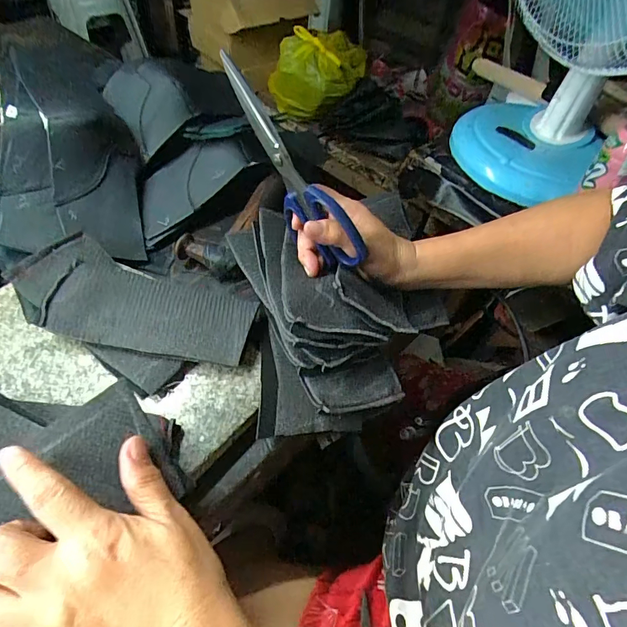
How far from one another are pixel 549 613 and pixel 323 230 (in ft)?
0.891

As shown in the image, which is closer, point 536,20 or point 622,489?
point 622,489

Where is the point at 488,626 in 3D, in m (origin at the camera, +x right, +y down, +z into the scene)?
(0.088, 0.157, 0.201)

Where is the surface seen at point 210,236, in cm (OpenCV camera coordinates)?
(-12.2, -9.1, 47.5)

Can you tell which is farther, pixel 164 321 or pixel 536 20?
pixel 536 20

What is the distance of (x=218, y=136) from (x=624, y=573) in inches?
19.42

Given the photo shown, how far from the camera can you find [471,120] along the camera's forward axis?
0.737m

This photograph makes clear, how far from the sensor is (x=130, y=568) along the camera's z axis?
20.0 cm

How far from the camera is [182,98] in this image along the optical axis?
46.1 cm

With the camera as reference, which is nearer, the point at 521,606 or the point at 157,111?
the point at 521,606

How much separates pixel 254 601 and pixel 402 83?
1.802m

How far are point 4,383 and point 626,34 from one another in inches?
28.66

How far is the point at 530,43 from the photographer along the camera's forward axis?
4.280ft

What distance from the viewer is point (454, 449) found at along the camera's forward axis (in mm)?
364

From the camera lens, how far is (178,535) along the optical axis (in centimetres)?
21.8

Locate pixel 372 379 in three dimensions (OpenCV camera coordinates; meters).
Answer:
(0.052, 0.057, 0.348)

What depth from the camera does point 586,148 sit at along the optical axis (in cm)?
70.0

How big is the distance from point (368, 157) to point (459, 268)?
787mm

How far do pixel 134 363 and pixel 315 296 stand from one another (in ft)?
0.535

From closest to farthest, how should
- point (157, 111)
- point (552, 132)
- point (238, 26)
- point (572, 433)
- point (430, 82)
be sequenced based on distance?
point (572, 433) < point (157, 111) < point (552, 132) < point (238, 26) < point (430, 82)

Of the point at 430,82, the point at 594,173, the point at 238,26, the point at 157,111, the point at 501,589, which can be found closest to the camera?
the point at 501,589

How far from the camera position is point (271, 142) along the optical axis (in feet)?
1.064

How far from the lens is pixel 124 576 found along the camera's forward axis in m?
0.198
